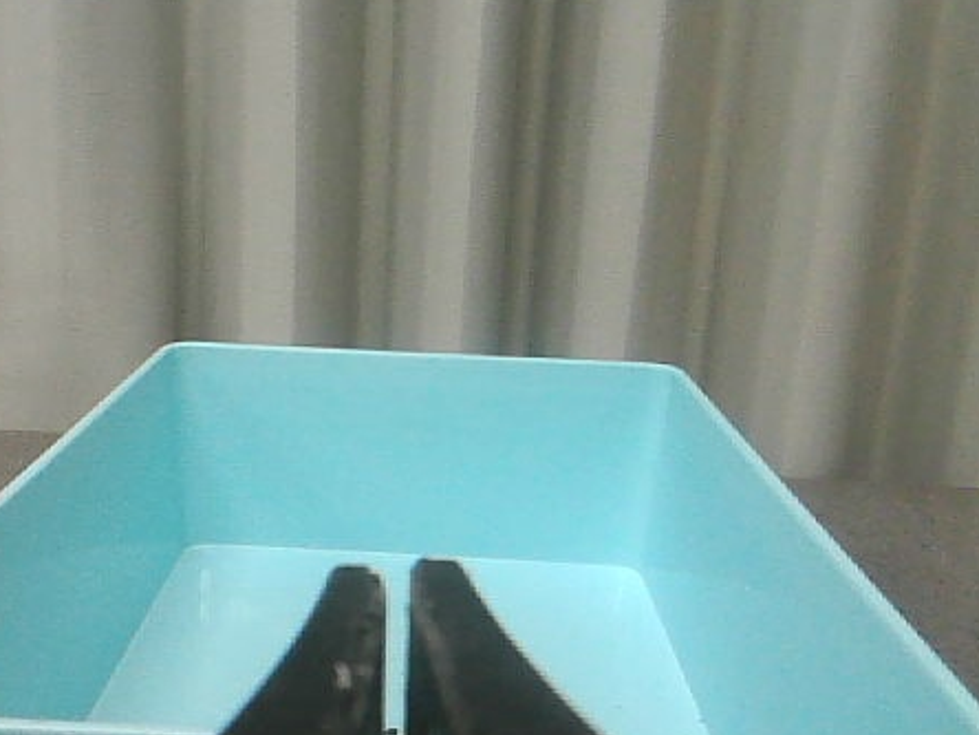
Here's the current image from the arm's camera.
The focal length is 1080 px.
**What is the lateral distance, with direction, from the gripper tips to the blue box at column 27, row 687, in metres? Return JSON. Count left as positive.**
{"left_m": 0.107}

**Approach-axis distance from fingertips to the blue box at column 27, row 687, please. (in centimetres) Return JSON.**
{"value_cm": 17.9}

